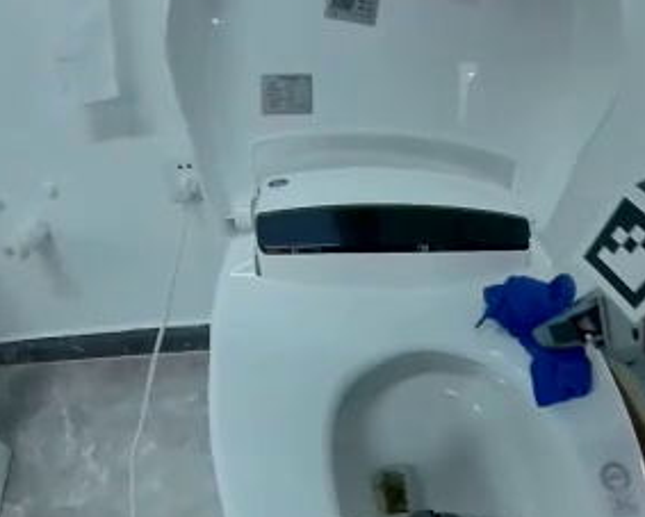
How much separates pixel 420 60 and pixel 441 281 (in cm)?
23.5

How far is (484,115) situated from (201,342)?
0.79m

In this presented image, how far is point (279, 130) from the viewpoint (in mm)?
368

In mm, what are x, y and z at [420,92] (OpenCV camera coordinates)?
(95, -182, 358)

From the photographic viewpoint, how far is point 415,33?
1.098 feet

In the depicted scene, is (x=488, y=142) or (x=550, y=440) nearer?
(x=550, y=440)

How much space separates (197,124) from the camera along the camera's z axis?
321 mm

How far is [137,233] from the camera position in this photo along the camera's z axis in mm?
694

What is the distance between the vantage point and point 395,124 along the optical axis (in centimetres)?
37.2

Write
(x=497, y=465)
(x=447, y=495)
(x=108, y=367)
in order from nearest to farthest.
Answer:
(x=497, y=465) < (x=447, y=495) < (x=108, y=367)

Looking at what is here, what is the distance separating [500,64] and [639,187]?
0.26 m

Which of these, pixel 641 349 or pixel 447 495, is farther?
pixel 447 495

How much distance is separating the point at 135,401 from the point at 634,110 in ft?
4.13

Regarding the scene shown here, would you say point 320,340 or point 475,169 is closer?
point 320,340

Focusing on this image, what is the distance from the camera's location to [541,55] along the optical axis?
13.01 inches

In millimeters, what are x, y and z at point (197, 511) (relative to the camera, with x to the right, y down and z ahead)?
(-275, 464, 567)

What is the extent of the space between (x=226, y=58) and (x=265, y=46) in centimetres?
3.7

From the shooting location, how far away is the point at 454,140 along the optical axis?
37.9 cm

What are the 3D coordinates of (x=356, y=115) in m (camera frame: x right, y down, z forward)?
(0.030, -0.151, 0.367)

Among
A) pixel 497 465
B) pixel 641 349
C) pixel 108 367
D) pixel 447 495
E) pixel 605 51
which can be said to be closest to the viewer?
pixel 641 349

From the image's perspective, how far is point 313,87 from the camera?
1.160 ft

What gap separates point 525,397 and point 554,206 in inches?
9.67

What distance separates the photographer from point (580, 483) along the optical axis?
18.8cm
